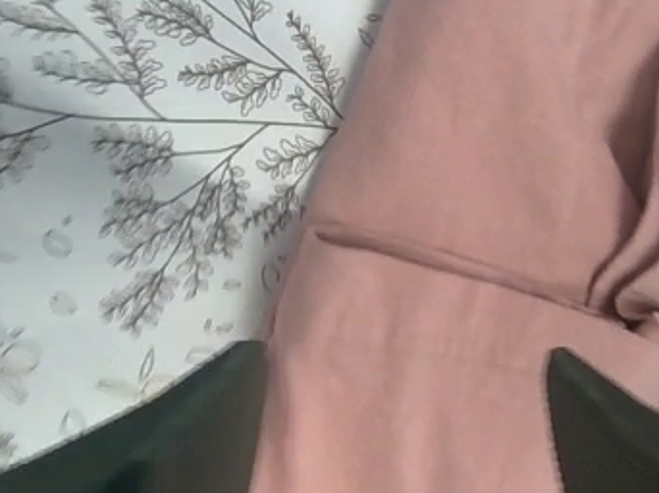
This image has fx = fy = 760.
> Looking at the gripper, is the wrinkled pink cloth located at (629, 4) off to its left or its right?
Right
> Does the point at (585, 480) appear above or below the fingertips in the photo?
Below
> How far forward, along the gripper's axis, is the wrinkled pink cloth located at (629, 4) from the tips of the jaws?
12.8 cm
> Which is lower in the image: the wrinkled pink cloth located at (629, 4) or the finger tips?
The finger tips
